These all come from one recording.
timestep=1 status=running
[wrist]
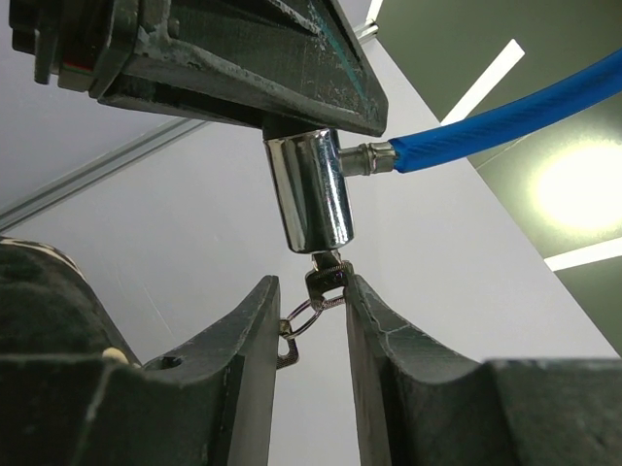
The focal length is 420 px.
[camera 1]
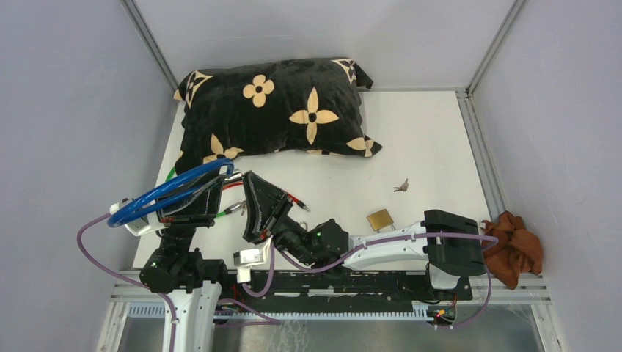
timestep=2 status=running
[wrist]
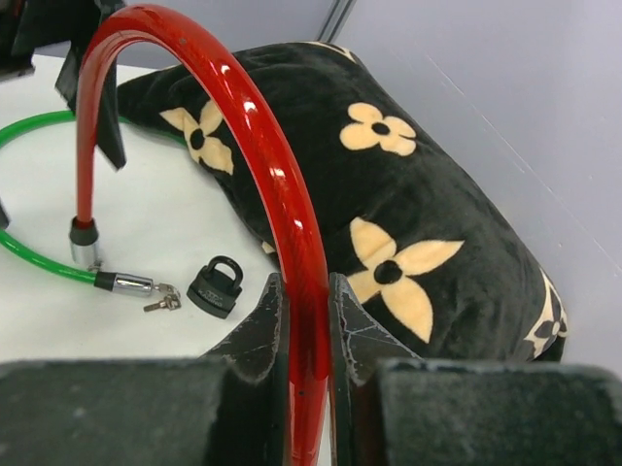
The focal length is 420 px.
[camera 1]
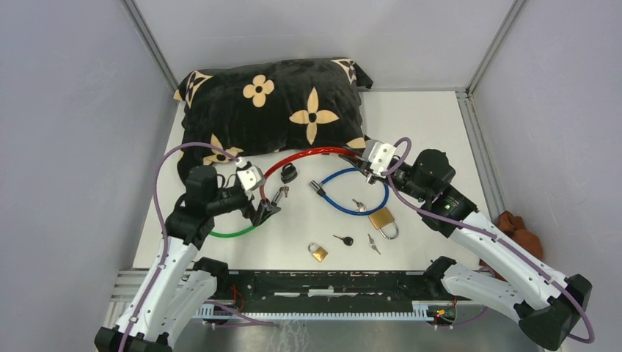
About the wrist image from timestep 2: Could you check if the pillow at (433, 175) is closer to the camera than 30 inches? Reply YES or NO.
YES
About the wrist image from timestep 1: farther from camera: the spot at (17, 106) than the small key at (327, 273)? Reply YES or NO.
YES
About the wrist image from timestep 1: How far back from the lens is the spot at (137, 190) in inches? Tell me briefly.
Close to 31.9 inches.
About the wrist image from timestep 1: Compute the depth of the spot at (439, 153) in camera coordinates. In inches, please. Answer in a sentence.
I'd estimate 5.7 inches.
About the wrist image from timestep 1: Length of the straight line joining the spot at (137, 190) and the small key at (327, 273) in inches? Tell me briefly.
Approximately 29.7 inches.
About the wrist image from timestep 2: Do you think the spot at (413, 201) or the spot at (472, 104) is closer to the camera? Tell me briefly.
Closer: the spot at (413, 201)
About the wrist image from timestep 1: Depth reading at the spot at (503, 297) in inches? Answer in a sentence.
It's roughly 32.5 inches from the lens.
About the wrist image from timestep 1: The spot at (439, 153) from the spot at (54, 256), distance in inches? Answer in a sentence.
It comes to 23.5 inches.
